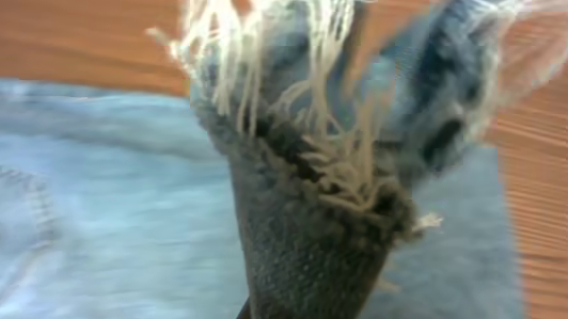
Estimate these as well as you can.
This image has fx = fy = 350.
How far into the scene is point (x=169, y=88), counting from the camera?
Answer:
322 millimeters
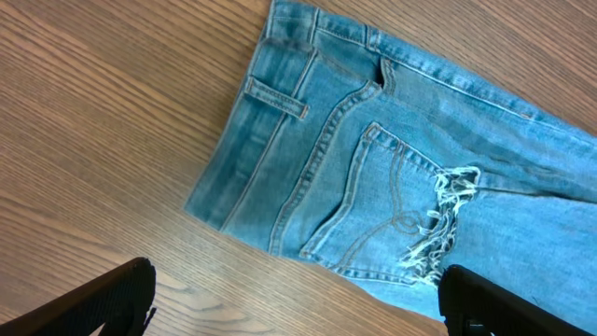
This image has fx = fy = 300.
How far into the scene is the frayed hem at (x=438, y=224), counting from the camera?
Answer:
295 millimeters
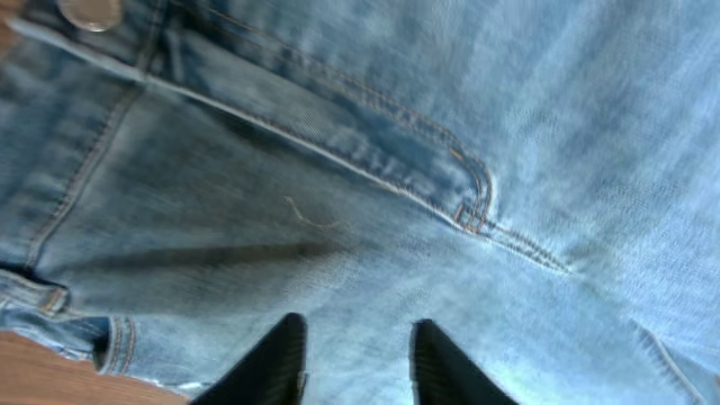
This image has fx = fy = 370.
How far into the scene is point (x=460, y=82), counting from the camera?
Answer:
152 millimeters
